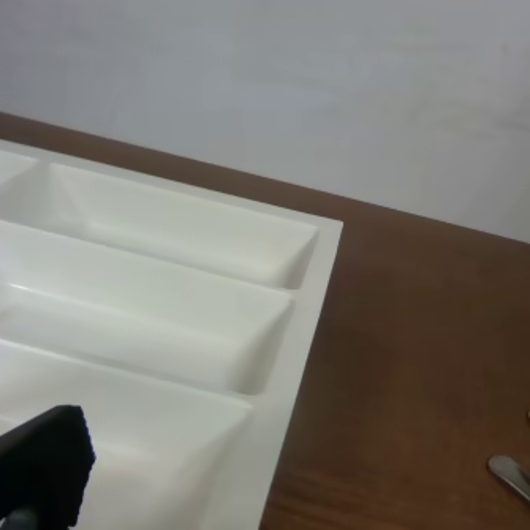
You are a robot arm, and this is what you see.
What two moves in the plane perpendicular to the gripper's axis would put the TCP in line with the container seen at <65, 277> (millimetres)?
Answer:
The gripper should go 187mm left and 100mm down.
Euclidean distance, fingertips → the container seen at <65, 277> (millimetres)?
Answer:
I estimate 323mm.
